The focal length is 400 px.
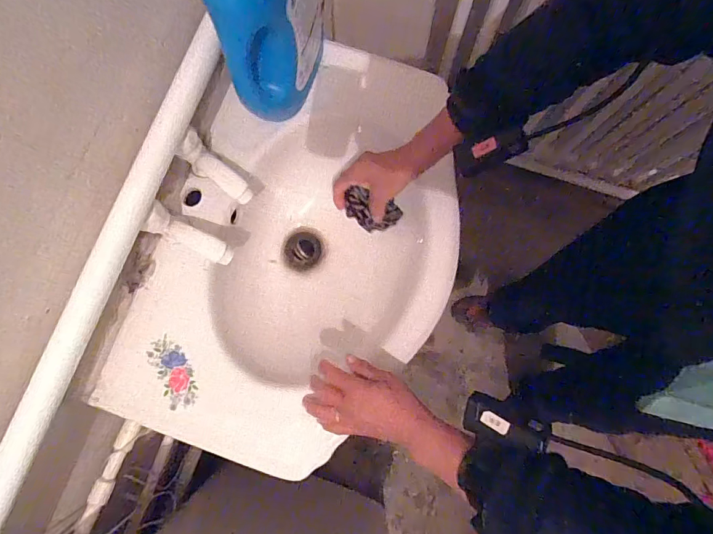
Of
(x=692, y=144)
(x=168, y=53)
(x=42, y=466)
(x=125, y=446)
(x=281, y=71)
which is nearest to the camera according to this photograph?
(x=692, y=144)

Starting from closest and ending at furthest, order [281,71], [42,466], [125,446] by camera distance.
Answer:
[281,71], [42,466], [125,446]

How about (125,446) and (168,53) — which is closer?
(168,53)

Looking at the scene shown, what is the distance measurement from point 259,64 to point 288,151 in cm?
14.6

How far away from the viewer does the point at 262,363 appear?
0.54 m

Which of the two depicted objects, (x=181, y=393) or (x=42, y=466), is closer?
(x=181, y=393)

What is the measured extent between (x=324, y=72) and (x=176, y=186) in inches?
10.12

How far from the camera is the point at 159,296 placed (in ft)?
1.72

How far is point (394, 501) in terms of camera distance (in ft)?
3.62

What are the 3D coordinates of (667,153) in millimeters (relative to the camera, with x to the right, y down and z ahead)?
(285, -104, 366)

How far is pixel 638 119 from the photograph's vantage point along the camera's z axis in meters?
0.35

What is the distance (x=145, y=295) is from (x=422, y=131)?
0.41 metres

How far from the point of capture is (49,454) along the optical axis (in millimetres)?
568

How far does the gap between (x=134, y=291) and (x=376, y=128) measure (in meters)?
0.41

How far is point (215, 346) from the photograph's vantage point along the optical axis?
1.704ft

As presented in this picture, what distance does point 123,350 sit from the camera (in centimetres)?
51.7

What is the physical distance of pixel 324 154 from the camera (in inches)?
23.96

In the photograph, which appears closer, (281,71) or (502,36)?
(502,36)

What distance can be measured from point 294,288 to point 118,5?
39.8 cm

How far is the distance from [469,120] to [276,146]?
286 millimetres

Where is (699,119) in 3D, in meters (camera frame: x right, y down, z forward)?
(0.292, -0.125, 0.339)

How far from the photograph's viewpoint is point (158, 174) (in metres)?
0.47

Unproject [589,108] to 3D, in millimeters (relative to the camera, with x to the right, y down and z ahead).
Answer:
(212, -144, 363)
